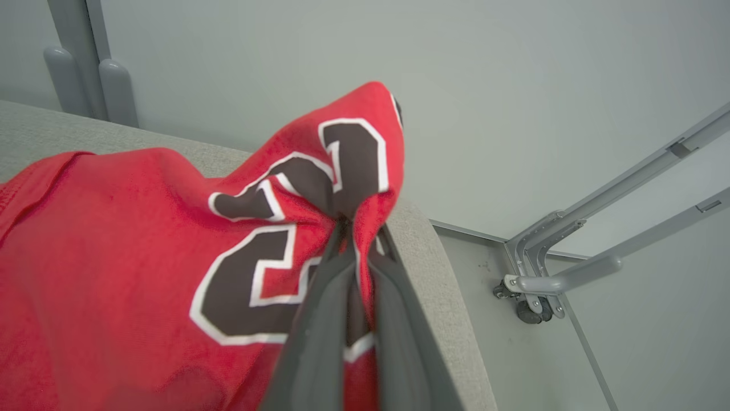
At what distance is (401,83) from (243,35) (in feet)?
0.795

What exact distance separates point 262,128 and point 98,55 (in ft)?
0.797

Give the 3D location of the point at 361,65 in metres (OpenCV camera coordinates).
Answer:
(-0.003, -0.209, 0.425)

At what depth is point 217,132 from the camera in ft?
1.632

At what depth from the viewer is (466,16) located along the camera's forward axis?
381 mm

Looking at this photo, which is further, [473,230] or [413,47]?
[473,230]

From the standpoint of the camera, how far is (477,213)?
74.8cm

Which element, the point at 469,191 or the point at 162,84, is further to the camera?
the point at 469,191

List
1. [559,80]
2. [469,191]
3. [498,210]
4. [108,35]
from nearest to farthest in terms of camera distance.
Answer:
[108,35] < [559,80] < [469,191] < [498,210]

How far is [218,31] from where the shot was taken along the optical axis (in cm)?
36.9

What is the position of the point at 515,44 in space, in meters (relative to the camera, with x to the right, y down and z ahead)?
(0.231, -0.238, 0.414)

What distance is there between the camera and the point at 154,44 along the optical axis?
0.372 m

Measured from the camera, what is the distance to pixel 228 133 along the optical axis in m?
0.501

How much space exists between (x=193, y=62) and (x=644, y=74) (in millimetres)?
739

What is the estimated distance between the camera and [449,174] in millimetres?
619

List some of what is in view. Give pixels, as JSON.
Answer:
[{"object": "caster", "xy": [528, 312]}, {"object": "garment", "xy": [114, 240]}]

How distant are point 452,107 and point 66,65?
59.8cm

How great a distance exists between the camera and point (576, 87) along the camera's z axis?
1.549ft
